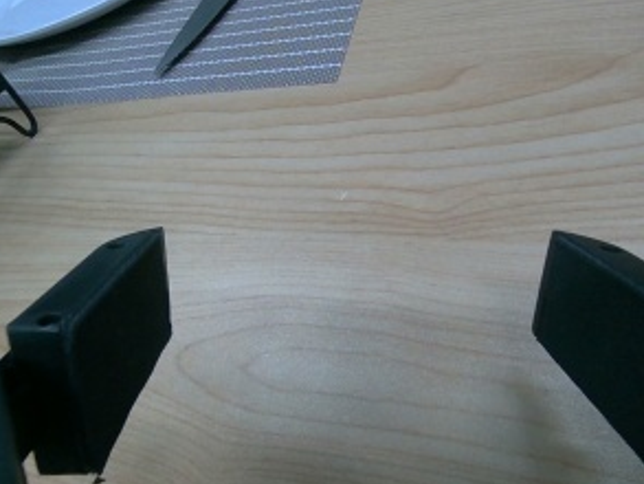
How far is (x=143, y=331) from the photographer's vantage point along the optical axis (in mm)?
86

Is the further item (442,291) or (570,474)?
(442,291)

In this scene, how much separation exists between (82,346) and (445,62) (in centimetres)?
17.5

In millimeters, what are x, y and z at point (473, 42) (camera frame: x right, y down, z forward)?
(62, -82, 196)

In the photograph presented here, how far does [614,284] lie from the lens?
7.7 cm

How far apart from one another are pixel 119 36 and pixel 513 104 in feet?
0.762

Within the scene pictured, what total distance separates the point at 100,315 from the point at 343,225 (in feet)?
0.308

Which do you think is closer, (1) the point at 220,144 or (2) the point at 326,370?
(2) the point at 326,370

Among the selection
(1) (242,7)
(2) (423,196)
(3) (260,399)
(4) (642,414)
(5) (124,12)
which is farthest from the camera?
(5) (124,12)

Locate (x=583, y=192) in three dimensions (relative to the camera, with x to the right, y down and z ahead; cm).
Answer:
(7.6, -1.4, 14.1)

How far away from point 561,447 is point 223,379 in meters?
0.082

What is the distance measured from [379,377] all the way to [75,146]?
18.1 centimetres

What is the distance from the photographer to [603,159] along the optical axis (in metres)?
0.146

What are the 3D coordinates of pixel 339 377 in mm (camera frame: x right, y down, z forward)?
(4, 35, 123)

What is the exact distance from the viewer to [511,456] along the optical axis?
104 millimetres

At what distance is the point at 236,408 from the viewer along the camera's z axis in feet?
0.407

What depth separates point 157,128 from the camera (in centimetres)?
21.1

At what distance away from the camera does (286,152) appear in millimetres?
181

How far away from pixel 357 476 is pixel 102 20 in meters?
0.312

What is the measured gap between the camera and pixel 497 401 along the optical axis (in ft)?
0.366

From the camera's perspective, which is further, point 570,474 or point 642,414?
point 570,474

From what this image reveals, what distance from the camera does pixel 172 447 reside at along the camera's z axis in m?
0.121

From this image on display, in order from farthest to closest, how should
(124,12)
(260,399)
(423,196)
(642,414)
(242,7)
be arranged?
(124,12)
(242,7)
(423,196)
(260,399)
(642,414)
